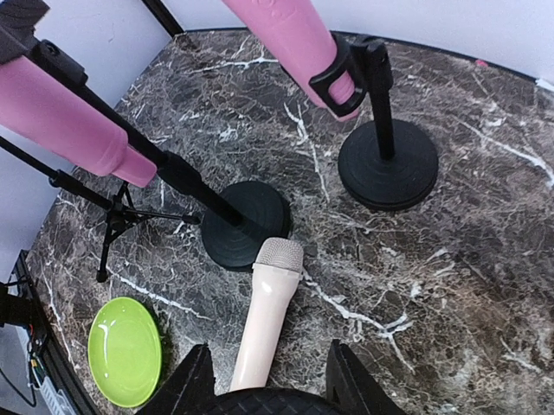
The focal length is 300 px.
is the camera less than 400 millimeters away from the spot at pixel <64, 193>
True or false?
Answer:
false
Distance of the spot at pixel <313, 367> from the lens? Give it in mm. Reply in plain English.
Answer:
The distance between the lens and the spot at pixel <313, 367> is 255 millimeters.
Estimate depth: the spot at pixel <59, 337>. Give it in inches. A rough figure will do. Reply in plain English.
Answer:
Relative to the camera, the spot at pixel <59, 337> sits at a depth of 16 inches.
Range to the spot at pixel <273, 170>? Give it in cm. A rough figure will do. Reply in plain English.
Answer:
In camera coordinates, the spot at pixel <273, 170> has a depth of 36 centimeters.
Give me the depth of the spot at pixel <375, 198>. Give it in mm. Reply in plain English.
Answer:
From the viewpoint of this photo, the spot at pixel <375, 198> is 284 millimeters away.
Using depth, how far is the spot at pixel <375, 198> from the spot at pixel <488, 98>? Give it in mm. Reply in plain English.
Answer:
From the spot at pixel <375, 198> to the spot at pixel <488, 98> it is 213 millimeters.
